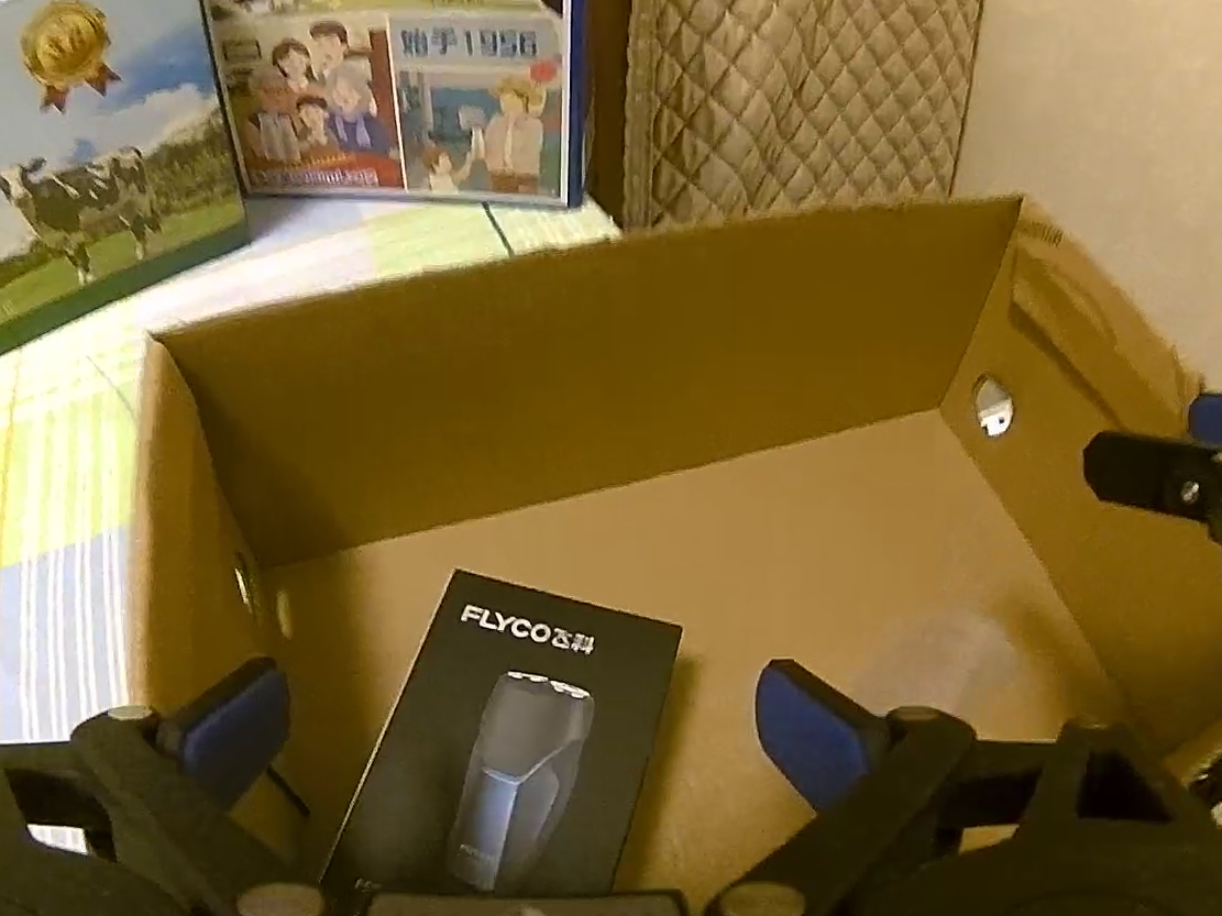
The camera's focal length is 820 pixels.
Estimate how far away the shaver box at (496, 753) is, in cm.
24.2
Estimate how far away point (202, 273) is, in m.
0.451
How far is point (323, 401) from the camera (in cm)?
26.4
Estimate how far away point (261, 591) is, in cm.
31.1
